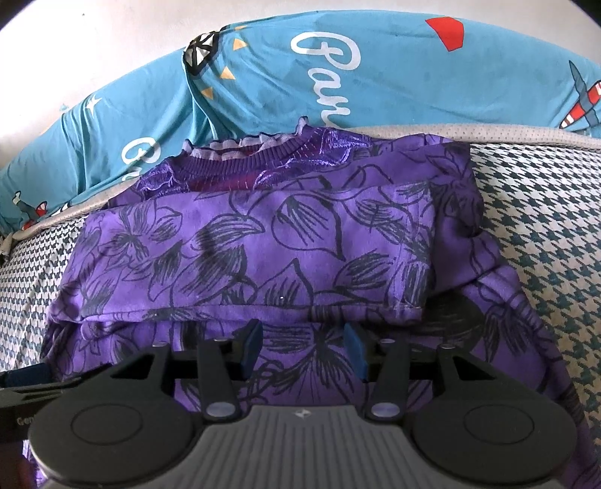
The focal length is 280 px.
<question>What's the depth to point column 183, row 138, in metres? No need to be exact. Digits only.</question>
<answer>0.34</answer>
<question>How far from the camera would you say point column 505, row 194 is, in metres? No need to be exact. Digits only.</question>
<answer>0.22</answer>
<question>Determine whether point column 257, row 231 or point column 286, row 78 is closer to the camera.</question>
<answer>point column 257, row 231</answer>
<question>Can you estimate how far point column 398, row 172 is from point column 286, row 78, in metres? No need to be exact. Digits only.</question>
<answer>0.19</answer>
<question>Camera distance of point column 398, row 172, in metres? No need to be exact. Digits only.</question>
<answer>0.22</answer>
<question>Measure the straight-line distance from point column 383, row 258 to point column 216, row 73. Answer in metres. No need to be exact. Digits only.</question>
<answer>0.31</answer>
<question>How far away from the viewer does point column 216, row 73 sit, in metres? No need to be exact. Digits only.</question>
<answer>0.29</answer>
